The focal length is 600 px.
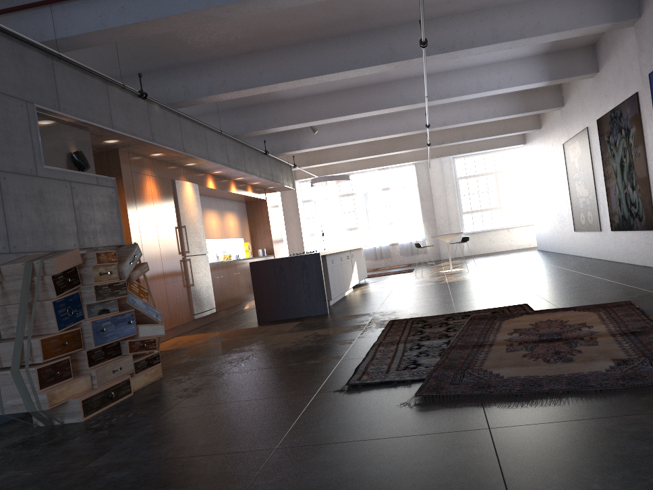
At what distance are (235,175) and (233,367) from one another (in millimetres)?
6968

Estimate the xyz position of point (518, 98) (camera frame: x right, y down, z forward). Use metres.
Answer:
(4.43, -3.37, 13.68)

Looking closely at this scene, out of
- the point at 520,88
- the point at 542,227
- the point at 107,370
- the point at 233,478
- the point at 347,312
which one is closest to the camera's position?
the point at 233,478

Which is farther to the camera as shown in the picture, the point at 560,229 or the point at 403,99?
the point at 560,229

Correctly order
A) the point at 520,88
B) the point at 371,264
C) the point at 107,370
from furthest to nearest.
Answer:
the point at 371,264, the point at 520,88, the point at 107,370

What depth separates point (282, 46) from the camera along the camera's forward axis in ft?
28.4

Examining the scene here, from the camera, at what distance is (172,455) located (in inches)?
129

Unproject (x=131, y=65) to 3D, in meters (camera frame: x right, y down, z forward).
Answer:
(-2.78, -2.55, 8.69)

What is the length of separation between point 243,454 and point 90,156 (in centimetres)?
472

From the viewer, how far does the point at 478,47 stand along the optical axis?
27.1ft

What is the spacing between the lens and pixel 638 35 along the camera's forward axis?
7994mm

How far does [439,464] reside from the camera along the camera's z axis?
8.42ft

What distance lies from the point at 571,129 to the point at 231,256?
8278mm

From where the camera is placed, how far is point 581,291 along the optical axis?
7493 mm

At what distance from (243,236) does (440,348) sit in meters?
10.1

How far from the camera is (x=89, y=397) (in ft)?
14.9

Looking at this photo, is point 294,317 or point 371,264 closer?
point 294,317

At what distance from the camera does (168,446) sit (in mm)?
3456

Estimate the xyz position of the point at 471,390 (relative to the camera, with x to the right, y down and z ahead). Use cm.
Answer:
(88, 88, 356)

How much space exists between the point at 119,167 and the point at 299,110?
442 centimetres

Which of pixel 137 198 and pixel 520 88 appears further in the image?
pixel 520 88

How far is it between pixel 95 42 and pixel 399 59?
4019 millimetres

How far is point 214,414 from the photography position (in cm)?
405
